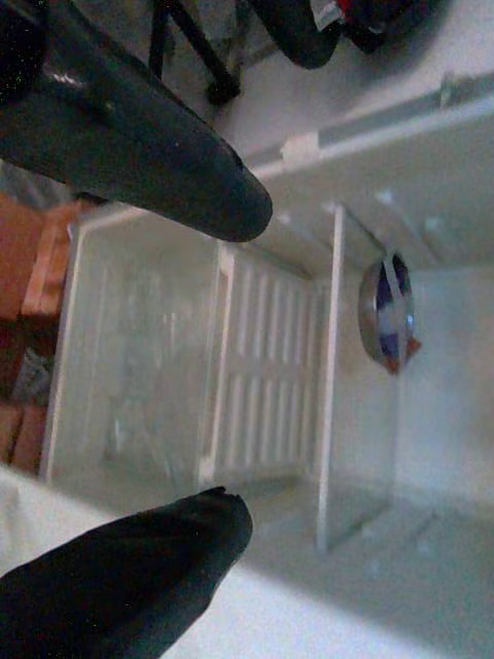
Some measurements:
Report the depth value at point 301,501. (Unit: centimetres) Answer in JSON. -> {"answer_cm": 52.9}
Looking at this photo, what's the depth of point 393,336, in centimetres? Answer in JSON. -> {"answer_cm": 51.5}
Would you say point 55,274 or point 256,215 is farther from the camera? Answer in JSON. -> {"answer": "point 55,274"}
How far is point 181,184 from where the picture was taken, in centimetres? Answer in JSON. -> {"answer_cm": 7.2}
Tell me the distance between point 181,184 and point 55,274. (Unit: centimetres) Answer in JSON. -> {"answer_cm": 69.8}
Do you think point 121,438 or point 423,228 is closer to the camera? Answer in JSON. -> {"answer": "point 423,228"}
